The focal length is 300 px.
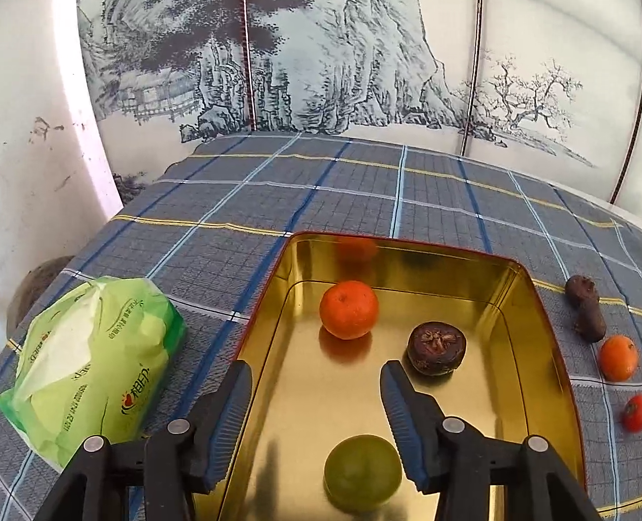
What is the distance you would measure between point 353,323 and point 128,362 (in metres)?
0.134

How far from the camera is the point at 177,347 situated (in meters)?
0.191

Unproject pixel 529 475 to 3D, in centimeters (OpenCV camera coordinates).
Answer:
(5.2, 5.1, 4.7)

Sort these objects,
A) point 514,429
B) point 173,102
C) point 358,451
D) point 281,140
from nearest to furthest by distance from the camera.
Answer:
1. point 358,451
2. point 514,429
3. point 281,140
4. point 173,102

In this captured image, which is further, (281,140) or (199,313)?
(281,140)

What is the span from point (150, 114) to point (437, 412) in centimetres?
84.6

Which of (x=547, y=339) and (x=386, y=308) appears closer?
(x=547, y=339)

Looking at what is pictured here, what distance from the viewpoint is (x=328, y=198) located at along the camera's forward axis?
0.355 meters

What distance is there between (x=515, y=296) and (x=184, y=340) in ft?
0.801

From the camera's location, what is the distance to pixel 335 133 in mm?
656

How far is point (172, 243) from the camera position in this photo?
29.1cm

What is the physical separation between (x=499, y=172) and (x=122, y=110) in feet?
2.945

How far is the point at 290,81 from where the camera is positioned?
58.0 centimetres

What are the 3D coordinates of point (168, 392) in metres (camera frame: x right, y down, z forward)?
(-0.098, 0.083, 0.164)

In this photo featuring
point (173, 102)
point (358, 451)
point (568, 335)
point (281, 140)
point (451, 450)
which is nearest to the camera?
point (451, 450)

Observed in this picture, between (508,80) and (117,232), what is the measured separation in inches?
30.89

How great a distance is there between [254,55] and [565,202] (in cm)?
68.2

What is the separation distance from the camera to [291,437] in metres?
0.146

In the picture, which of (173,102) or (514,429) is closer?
(514,429)

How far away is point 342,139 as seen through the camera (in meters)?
0.551

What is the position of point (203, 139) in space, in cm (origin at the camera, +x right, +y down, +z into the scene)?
(-28.9, -30.8, 68.0)

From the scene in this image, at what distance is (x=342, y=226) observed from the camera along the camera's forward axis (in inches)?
12.10

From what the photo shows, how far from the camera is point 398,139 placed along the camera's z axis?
64.2cm
